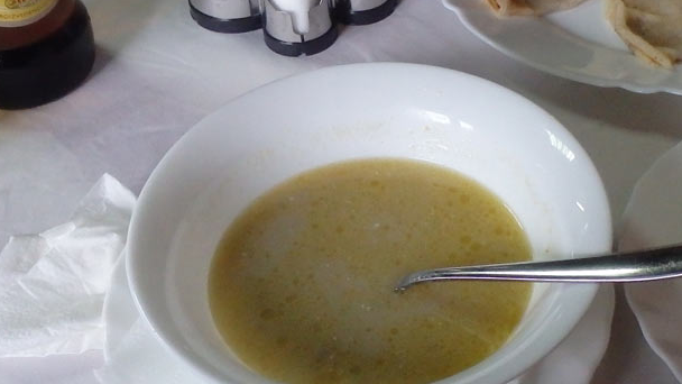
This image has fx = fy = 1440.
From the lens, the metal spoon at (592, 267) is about 54.9 centimeters away.
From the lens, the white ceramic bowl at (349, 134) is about 65.1 centimeters away.
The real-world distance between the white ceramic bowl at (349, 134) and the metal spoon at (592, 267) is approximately 15.4 centimeters.
